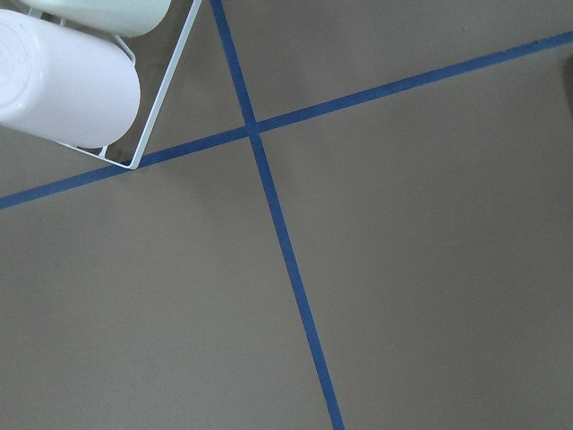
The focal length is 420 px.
**Question:** How far from the camera would you say pixel (x=50, y=273) is (mm)?
**Answer:** 376mm from the camera.

**Question:** From where this photo was taken, how far away is pixel (x=303, y=159) (mm)?
**Answer:** 373mm from the camera.

**Question:** At what distance from the camera does pixel (x=363, y=84) appear (mm)?
**Answer:** Roughly 371mm.

**Question:** Compute the depth of pixel (x=544, y=326) in camera coordinates. In mm, please.
**Answer:** Somewhere near 376mm.

**Question:** Depth estimate for pixel (x=53, y=207), please. In mm, please.
**Answer:** Close to 375mm.

